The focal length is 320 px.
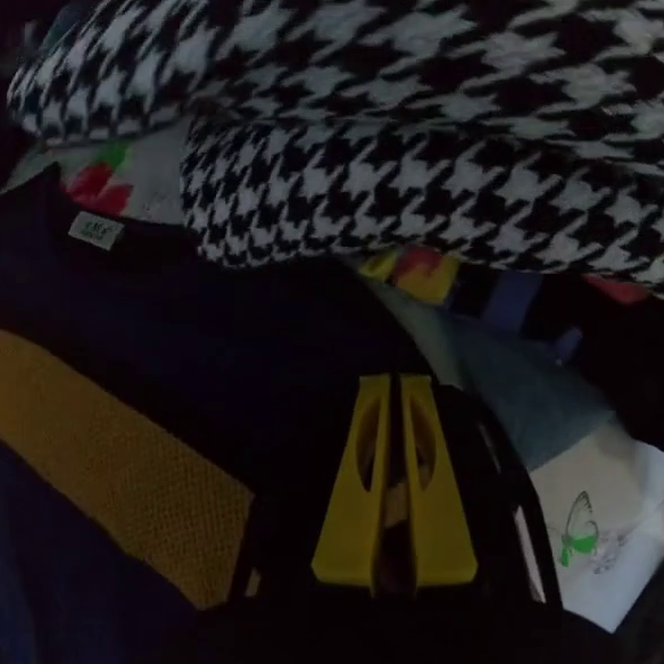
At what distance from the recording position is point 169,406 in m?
0.140

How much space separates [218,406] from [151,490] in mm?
55

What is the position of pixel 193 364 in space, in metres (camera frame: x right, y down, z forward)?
(-0.065, 0.013, 0.143)

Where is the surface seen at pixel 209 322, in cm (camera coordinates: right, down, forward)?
(-5.8, -0.6, 14.9)

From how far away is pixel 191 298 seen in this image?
0.154 meters

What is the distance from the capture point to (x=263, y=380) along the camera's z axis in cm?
13.8

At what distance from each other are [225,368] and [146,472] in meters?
0.065

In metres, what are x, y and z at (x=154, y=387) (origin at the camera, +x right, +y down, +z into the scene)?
(-0.087, 0.023, 0.142)

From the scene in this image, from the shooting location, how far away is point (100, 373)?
14.6 cm

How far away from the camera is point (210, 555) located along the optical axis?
0.118 metres

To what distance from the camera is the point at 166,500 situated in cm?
12.7

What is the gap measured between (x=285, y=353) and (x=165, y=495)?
89 millimetres

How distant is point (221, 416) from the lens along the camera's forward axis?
136 mm

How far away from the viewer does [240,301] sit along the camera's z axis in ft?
0.496

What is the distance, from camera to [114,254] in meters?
0.170
